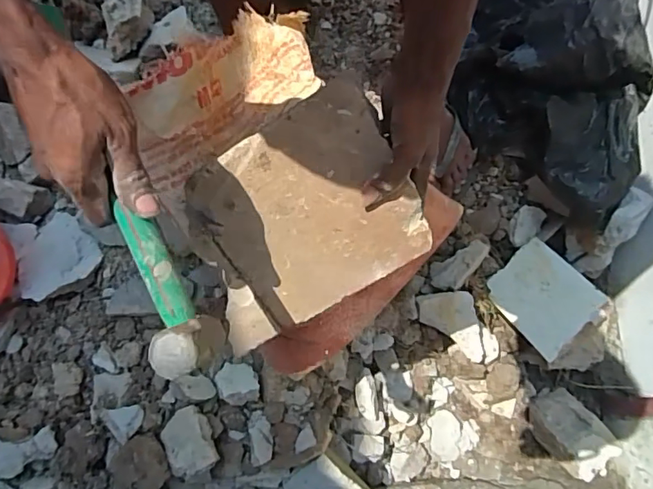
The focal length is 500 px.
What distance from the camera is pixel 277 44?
70.3cm

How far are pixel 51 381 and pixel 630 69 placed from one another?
1.032 metres

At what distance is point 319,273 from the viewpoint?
54.1 cm

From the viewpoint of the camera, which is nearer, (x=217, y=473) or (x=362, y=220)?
(x=362, y=220)

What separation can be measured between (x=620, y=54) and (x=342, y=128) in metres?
0.552

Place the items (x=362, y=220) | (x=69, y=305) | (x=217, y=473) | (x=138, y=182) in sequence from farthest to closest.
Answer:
1. (x=69, y=305)
2. (x=217, y=473)
3. (x=362, y=220)
4. (x=138, y=182)

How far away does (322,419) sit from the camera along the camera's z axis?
79.6 centimetres

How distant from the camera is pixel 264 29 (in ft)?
2.318

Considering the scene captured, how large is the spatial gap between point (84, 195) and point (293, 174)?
20.4 centimetres

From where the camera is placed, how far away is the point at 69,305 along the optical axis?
0.839m

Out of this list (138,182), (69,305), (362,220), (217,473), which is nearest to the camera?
(138,182)

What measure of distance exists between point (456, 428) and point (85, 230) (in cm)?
75.4

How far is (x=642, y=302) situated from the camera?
2.779 feet

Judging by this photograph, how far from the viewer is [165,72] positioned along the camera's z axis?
1.815 feet

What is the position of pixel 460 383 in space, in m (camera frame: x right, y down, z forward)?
(0.254, 0.264, 0.954)

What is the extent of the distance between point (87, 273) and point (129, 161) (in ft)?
1.798

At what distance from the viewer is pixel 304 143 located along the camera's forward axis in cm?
49.7

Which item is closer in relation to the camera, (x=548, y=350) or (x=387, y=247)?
(x=387, y=247)

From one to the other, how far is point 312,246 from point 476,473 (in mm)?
620

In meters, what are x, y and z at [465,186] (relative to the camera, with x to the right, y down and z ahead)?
(0.254, -0.106, 0.918)

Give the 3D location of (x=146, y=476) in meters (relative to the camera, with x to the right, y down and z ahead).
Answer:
(-0.252, 0.325, 0.706)

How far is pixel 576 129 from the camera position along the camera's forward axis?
2.729ft

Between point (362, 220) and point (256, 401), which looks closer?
point (362, 220)
